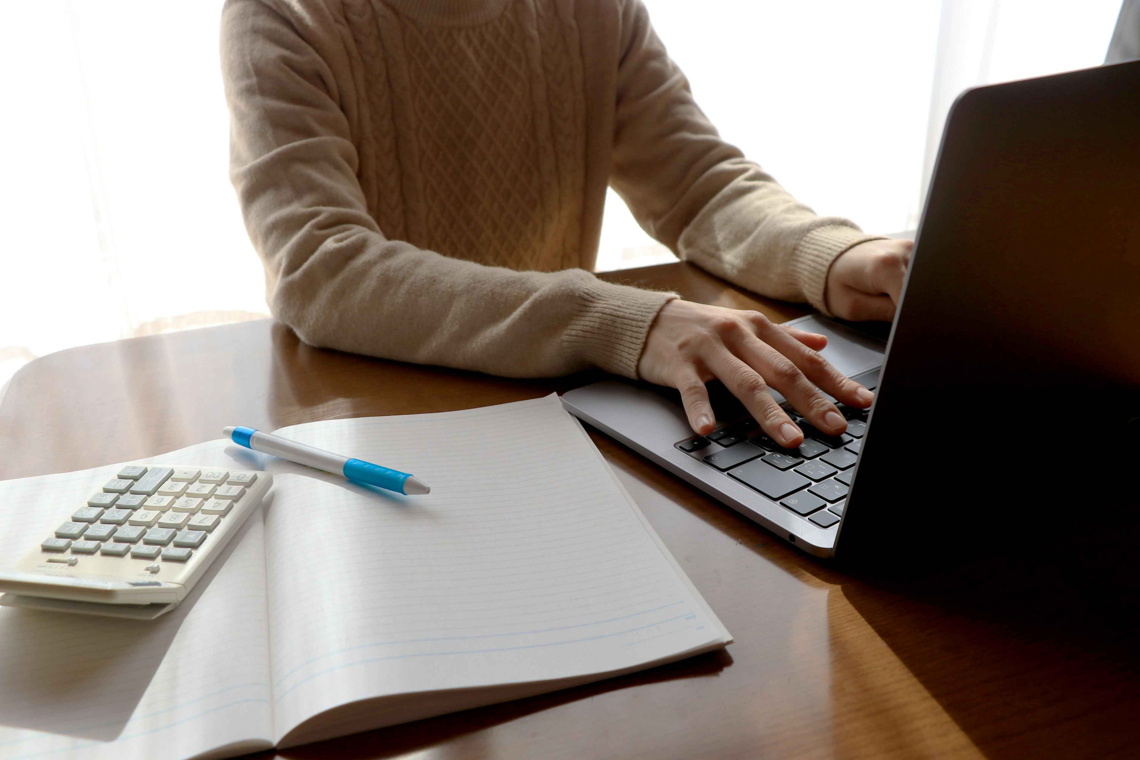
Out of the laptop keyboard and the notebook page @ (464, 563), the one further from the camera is the laptop keyboard.
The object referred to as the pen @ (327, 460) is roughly 11.9 centimetres long.
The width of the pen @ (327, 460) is 1.0 centimetres.
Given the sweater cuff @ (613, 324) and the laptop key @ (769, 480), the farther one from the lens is the sweater cuff.
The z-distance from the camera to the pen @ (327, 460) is 50.7 centimetres.
